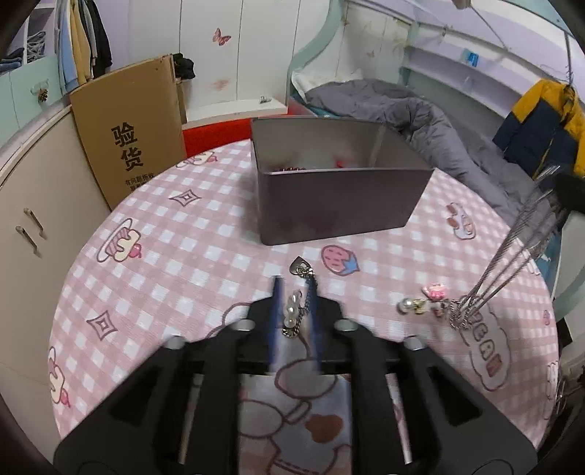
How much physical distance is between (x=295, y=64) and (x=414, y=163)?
63.90 inches

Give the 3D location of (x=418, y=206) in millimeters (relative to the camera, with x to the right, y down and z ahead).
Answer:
(141, -22, 230)

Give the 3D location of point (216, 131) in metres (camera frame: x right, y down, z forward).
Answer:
(-0.456, -0.553, 1.188)

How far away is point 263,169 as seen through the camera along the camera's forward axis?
0.758 feet

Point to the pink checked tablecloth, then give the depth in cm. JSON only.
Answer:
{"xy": [164, 255], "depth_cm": 16.1}

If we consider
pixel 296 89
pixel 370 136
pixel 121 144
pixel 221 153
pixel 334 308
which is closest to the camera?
pixel 334 308

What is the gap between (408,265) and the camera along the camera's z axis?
0.17 metres

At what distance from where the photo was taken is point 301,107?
1.38m

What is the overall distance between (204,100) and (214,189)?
149.3 centimetres

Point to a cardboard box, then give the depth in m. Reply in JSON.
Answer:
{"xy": [128, 128], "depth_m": 0.659}

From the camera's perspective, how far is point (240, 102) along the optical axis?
1.38 metres

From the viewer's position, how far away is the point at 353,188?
0.15m

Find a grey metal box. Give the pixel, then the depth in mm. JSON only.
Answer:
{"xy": [336, 204], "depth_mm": 161}

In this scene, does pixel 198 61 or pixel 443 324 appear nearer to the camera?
pixel 443 324

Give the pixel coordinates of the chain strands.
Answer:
(500, 250)

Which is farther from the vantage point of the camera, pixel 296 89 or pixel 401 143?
pixel 296 89

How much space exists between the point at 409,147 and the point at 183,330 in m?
0.24

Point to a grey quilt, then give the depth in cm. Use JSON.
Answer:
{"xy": [420, 110], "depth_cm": 89.0}

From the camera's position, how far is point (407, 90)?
4.382 feet

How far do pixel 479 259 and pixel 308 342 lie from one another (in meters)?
0.20

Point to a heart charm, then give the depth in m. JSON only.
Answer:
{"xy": [298, 265], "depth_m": 0.168}

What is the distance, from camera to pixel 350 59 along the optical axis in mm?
1443

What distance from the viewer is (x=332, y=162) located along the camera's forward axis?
24.5cm
